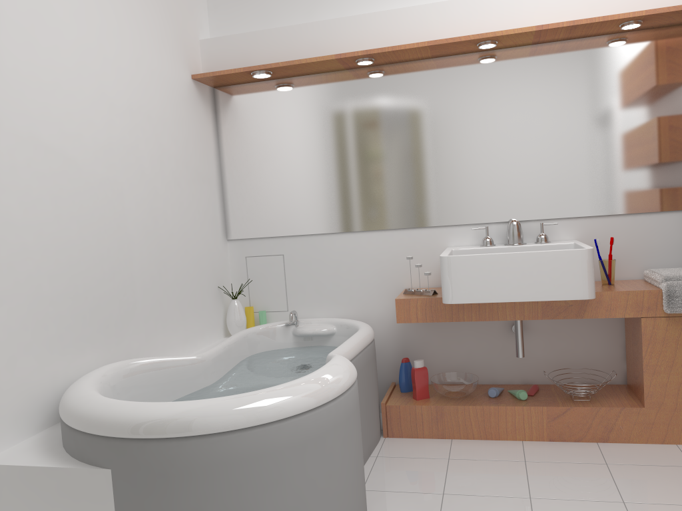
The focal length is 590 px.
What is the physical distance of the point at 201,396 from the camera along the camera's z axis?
8.11 feet

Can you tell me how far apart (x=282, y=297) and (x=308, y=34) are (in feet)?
4.79

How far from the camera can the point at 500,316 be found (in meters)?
2.80

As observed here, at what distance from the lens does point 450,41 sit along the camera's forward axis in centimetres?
283

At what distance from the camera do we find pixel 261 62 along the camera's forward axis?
3205 mm

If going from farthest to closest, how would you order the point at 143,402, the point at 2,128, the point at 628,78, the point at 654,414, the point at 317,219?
the point at 317,219 > the point at 628,78 > the point at 654,414 > the point at 2,128 > the point at 143,402

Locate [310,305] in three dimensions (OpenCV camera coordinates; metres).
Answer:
(-0.17, 0.29, 3.41)

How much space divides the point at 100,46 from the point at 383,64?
1432mm

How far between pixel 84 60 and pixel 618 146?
247cm

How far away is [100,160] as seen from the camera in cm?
238

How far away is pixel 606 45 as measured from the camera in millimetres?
2905

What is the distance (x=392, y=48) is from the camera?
2.90m

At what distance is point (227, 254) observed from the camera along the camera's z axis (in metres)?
3.48

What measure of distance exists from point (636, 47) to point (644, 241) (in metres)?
0.95

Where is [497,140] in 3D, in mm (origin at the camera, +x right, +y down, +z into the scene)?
(811, -600, 3068)

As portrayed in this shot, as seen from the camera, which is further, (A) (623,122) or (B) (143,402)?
(A) (623,122)

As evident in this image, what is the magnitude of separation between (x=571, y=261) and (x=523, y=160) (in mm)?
736

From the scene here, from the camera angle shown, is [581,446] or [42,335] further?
[581,446]

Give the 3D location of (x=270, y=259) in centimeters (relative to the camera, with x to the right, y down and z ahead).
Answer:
(-41, 2, 344)

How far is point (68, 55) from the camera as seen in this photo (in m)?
2.23

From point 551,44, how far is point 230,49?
1.69 metres

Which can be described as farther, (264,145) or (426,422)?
(264,145)

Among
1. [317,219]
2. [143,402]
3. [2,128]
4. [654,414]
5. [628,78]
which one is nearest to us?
[143,402]
